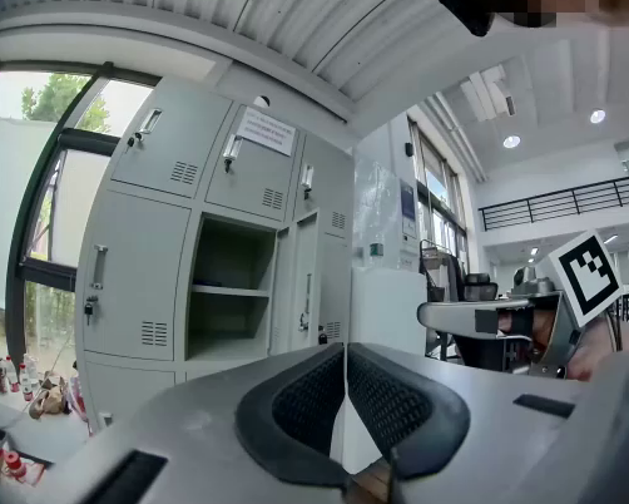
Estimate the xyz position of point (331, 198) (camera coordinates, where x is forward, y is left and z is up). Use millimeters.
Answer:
(779, -69, 225)

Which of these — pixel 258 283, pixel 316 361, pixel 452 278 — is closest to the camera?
pixel 316 361

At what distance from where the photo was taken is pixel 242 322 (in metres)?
0.879

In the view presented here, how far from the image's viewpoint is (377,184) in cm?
105.0

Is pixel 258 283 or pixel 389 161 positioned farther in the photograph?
pixel 389 161

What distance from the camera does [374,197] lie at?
1005mm

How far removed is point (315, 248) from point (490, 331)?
0.348m

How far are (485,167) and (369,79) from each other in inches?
238.96

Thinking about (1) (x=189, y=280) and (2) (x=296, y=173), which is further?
(2) (x=296, y=173)

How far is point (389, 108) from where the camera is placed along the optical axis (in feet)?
4.186

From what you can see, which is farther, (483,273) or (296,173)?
(483,273)

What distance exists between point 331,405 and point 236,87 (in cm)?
164.8

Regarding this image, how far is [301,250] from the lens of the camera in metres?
0.503

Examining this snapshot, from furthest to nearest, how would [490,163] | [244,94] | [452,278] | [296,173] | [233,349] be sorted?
[490,163]
[452,278]
[244,94]
[296,173]
[233,349]

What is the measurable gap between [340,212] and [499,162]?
6.922 m

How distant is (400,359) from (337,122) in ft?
6.278

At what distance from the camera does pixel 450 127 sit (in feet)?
11.016

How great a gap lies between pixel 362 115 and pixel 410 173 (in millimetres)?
1134

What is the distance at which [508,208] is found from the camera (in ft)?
12.732

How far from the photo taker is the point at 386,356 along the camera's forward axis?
0.270 feet

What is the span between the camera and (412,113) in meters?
3.186

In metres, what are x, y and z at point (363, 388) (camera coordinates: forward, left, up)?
(0.083, -0.024, -0.071)

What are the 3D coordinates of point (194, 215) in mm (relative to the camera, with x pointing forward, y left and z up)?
(502, 344, 104)
